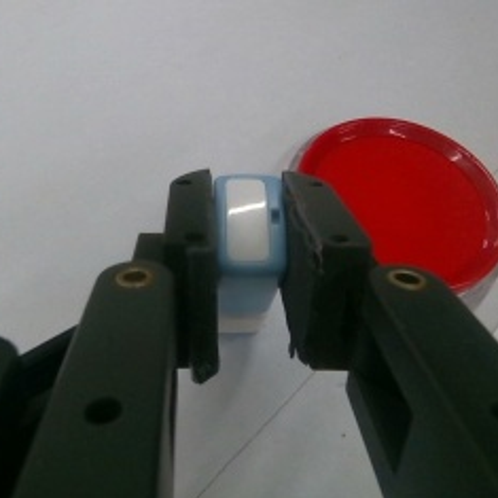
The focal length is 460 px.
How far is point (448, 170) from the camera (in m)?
0.170
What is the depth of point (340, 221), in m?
0.091
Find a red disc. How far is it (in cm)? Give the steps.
Position in the image: (414, 185)
Endpoints: (350, 122), (486, 276)
Span in pixels = √((486 - 350)² + (276 - 122)²) = 205 px
Real span ≈ 7.3 cm
Depth = focal length × real span / span in pixels = 460 × 7.3 / 205 = 16.4 cm
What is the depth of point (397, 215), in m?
0.160
